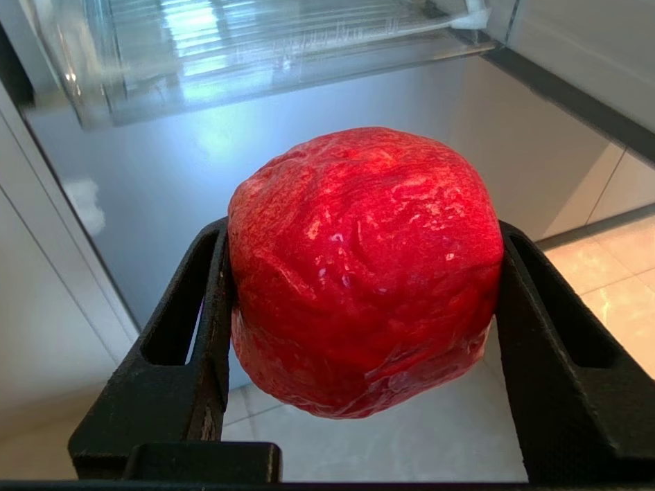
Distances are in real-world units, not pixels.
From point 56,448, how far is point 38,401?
0.12 meters

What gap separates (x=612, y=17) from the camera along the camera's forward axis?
0.39 meters

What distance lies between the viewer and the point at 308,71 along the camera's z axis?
47.0 centimetres

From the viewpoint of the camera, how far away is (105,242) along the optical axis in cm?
69.7

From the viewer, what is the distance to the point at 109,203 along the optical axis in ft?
2.15

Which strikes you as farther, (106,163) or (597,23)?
(106,163)

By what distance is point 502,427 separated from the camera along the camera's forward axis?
1057 millimetres

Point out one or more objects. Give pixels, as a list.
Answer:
- pulled-out fridge drawer [267, 43]

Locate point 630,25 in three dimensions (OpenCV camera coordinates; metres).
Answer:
(0.256, -0.185, 0.381)

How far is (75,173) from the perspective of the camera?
1.992 feet

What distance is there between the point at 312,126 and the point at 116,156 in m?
0.28

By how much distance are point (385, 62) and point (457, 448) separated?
88.4 centimetres

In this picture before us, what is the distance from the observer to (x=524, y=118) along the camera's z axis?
3.171 ft

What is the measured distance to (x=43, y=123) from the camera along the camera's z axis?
551 mm

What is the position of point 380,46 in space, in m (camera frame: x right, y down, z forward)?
(0.057, -0.219, 0.496)

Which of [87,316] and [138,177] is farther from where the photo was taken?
[87,316]

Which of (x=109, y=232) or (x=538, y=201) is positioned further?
(x=538, y=201)

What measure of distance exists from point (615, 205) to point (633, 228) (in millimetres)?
207
